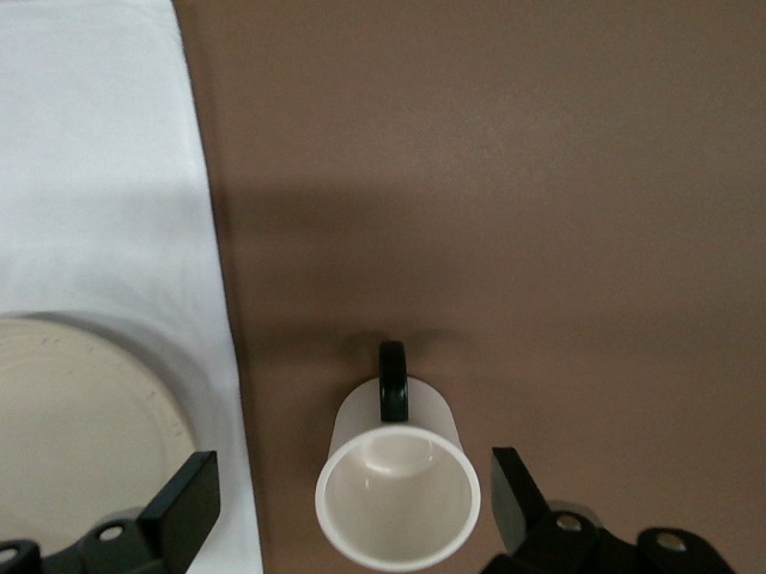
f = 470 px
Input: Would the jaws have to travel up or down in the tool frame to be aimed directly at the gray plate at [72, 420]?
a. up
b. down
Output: b
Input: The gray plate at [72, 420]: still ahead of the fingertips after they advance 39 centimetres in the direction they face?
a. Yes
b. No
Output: b
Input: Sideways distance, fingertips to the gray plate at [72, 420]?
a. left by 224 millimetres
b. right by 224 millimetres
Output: a
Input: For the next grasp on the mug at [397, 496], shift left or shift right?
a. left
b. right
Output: b
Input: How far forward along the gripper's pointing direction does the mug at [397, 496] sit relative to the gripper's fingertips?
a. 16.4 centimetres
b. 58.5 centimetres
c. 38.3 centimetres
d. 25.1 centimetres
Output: a
